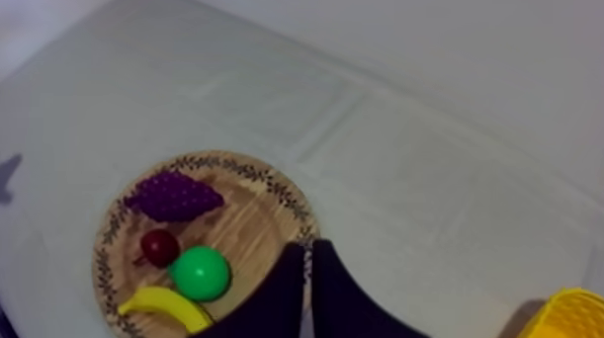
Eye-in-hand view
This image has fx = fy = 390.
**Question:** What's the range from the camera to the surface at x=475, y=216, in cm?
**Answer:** approximately 48.8cm

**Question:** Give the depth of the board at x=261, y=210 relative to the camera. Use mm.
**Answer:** approximately 497mm

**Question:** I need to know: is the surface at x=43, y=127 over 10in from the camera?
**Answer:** yep

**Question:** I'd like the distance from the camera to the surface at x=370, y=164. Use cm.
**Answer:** approximately 53.6cm

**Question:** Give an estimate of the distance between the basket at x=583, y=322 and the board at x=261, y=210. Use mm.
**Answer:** approximately 445mm

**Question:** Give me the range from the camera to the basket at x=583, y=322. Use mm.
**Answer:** approximately 352mm

